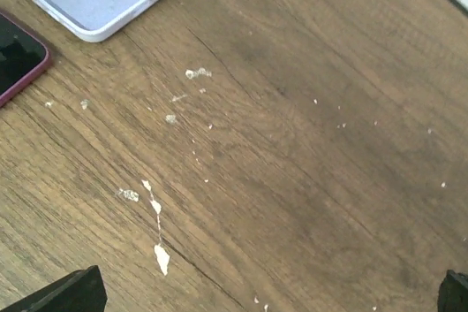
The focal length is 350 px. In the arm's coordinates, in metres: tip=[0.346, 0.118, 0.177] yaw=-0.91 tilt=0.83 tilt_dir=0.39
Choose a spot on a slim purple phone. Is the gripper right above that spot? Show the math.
Slim purple phone: at (21, 57)
Going straight down, the gripper lands at: (212, 295)
Error right in the picture ≈ -0.150 m
Error up in the picture ≈ 0.159 m
Picture right, in the arm's axes = (cos(yaw), sin(yaw)) = (cos(-0.91), sin(-0.91)) = (0.614, -0.790)
Picture up, in the arm's axes = (-sin(yaw), cos(yaw)) = (0.790, 0.614)
Move = error right × picture right + error up × picture up = -0.150 × (0.614, -0.790) + 0.159 × (0.790, 0.614) = (0.034, 0.216) m
Goal = tip + move = (0.346, 0.118) + (0.034, 0.216) = (0.380, 0.334) m
Distance to move = √(0.034² + 0.216²) = 0.219 m
Lined up (within 0.02 m)? 0.219 ≥ 0.02, so no
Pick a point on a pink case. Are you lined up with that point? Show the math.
Pink case: at (47, 63)
Going straight down, the gripper lands at: (212, 295)
Error right in the picture ≈ -0.134 m
Error up in the picture ≈ 0.159 m
Picture right, in the arm's axes = (cos(yaw), sin(yaw)) = (cos(-0.91), sin(-0.91)) = (0.614, -0.790)
Picture up, in the arm's axes = (-sin(yaw), cos(yaw)) = (0.790, 0.614)
Move = error right × picture right + error up × picture up = -0.134 × (0.614, -0.790) + 0.159 × (0.790, 0.614) = (0.043, 0.203) m
Goal = tip + move = (0.346, 0.118) + (0.043, 0.203) = (0.389, 0.321) m
Distance to move = √(0.043² + 0.203²) = 0.208 m
Lined up (within 0.02 m)? 0.208 ≥ 0.02, so no
